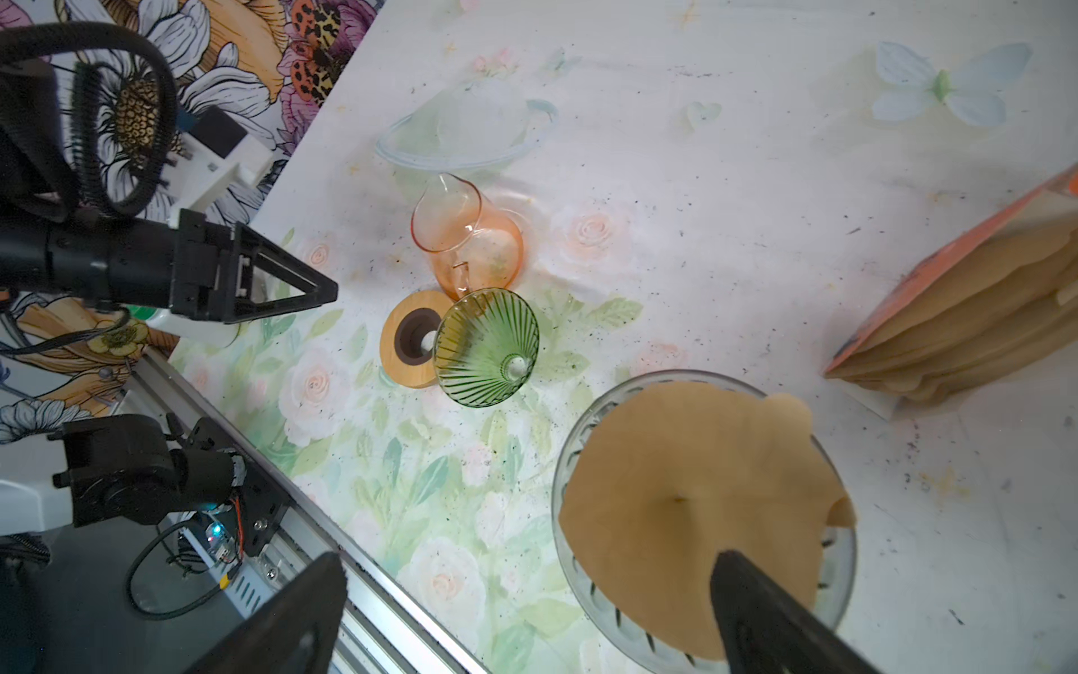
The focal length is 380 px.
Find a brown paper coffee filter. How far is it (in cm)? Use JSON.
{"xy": [664, 520], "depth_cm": 20.0}
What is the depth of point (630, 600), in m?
0.152
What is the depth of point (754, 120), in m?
0.374
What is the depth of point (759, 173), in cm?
35.7
